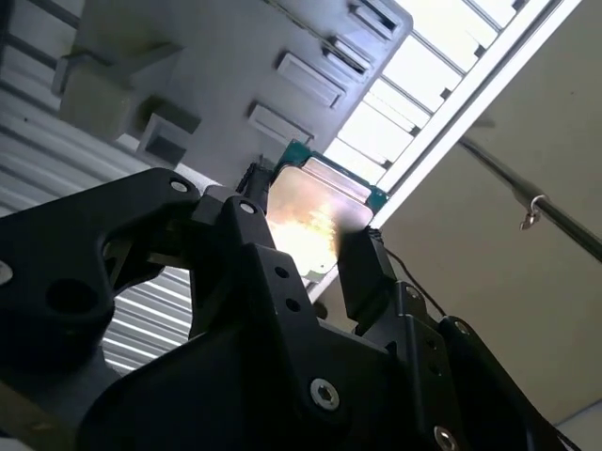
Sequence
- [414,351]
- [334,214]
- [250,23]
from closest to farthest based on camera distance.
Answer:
[414,351] → [334,214] → [250,23]

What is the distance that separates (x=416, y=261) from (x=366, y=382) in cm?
143.8

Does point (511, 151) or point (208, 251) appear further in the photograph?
point (511, 151)

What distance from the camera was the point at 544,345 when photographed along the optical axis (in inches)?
68.34

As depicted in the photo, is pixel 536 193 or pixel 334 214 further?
pixel 536 193

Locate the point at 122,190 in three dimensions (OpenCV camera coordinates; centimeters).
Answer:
(-4.4, -0.9, 9.1)

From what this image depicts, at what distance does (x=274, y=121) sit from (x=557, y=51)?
3.769 ft

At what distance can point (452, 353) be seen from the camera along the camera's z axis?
10.5cm

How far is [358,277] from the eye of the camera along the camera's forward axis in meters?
0.139

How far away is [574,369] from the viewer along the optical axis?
1.854 m

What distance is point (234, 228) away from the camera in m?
0.097

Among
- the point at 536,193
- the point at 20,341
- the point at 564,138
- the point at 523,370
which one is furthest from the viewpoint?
the point at 523,370

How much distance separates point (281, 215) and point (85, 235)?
79 mm

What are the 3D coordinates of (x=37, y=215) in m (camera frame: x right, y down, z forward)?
(-0.051, -0.002, 0.072)

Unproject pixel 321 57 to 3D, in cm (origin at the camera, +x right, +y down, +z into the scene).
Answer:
(1.7, -13.4, 29.8)

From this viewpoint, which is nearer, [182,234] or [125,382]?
[125,382]

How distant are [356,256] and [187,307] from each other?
1.157 ft

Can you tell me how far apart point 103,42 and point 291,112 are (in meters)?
0.156

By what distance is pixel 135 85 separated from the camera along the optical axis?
0.200m

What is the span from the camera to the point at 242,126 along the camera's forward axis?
32.6cm

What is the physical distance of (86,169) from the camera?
13.77 inches

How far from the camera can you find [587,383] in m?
1.932

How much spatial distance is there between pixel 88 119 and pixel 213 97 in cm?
14.4
